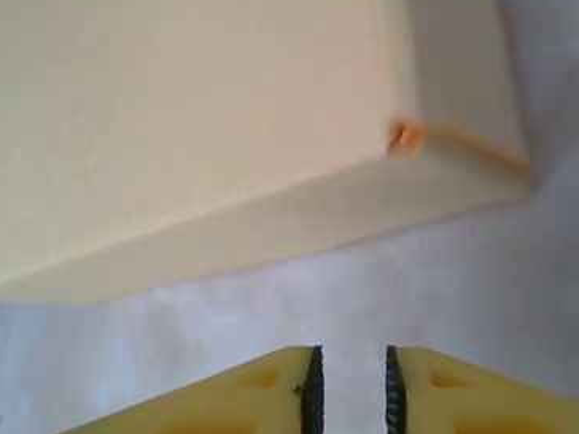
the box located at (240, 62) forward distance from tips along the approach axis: 4 centimeters
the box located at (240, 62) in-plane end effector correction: left 2 centimeters, up 4 centimeters
